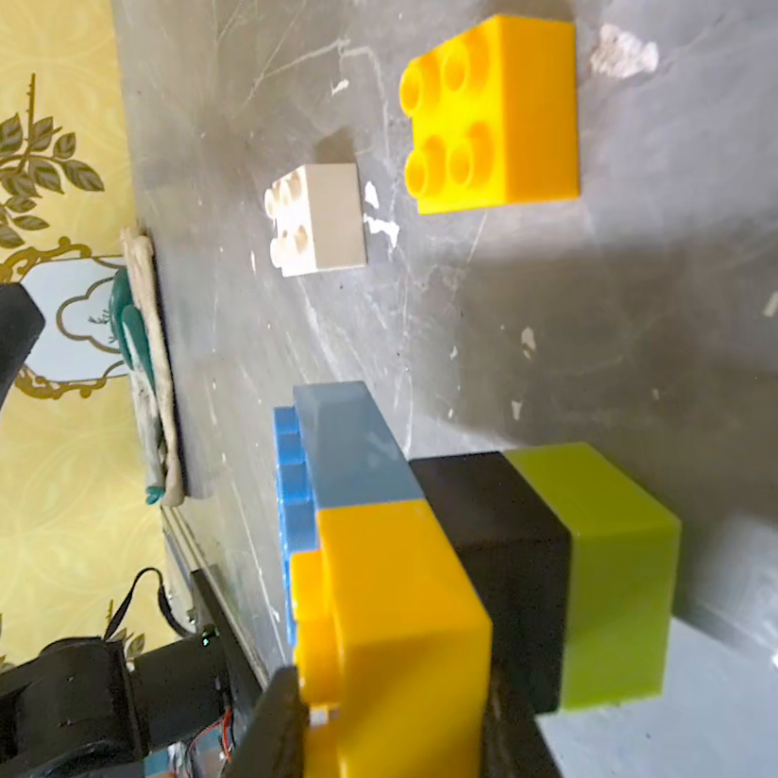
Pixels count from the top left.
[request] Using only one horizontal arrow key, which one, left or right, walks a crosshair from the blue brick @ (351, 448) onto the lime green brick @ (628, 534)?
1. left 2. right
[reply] 2
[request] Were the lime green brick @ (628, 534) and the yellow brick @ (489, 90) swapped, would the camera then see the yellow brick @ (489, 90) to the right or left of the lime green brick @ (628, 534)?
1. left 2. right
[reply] 2
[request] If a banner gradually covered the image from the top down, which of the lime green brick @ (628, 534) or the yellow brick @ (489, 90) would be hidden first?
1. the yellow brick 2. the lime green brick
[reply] 1
